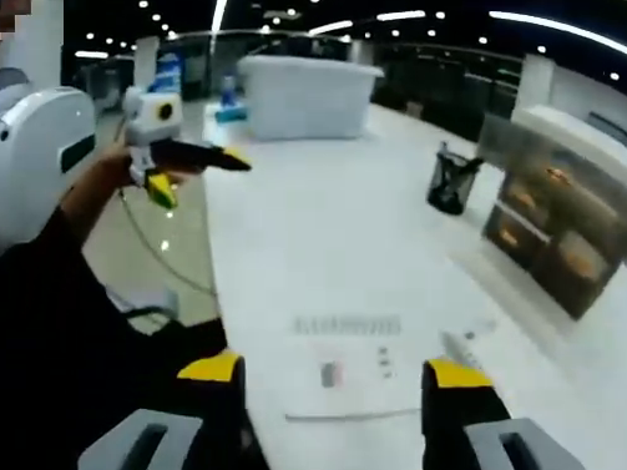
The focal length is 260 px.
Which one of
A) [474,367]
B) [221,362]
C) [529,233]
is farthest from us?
[529,233]

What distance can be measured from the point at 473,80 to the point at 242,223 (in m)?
5.760

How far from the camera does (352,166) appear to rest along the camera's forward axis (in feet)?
1.953

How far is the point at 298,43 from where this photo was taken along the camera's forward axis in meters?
5.315

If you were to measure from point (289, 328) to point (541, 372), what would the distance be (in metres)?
0.274

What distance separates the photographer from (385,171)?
590 mm

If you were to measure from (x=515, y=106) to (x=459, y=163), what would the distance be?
526.9 centimetres

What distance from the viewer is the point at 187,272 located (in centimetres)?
150.6

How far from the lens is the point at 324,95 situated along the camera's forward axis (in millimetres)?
672

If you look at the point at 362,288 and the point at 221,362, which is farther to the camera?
the point at 362,288

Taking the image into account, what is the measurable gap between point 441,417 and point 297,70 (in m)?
0.730

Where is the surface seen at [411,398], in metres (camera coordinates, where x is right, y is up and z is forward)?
(0.076, -0.132, 0.172)

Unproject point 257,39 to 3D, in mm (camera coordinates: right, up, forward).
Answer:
(-1518, 4856, 5160)

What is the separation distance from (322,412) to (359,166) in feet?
1.755

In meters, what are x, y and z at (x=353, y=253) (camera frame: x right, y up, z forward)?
(0.051, -0.024, 0.333)

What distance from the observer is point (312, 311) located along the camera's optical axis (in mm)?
255

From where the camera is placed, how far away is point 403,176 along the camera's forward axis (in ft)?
1.894

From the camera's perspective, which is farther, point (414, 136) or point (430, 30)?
point (430, 30)

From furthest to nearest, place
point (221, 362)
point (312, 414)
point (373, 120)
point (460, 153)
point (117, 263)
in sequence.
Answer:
point (117, 263)
point (373, 120)
point (460, 153)
point (312, 414)
point (221, 362)

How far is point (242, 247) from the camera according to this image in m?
0.329

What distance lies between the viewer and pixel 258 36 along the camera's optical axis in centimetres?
511.3

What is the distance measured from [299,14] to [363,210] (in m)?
6.561

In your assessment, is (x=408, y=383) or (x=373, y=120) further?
(x=373, y=120)
